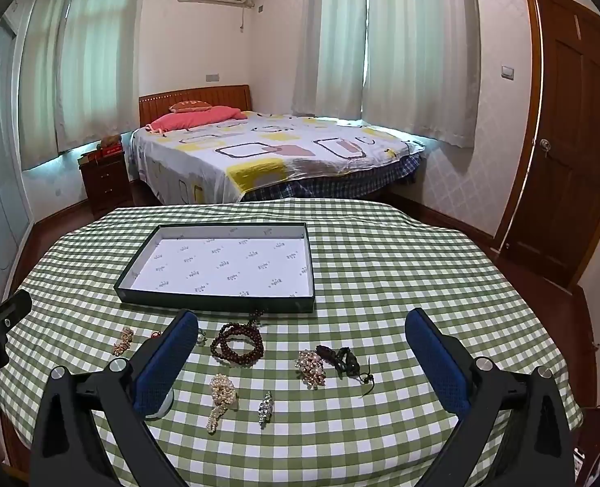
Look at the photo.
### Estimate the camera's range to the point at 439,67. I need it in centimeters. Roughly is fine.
113 centimeters.

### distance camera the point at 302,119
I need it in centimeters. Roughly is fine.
198 centimeters.

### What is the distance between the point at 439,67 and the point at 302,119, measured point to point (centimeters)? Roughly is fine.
122 centimeters.

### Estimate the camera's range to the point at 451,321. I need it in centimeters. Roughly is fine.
34 centimeters.

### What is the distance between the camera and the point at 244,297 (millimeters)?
333 millimeters.

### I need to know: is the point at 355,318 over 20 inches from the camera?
Nope.

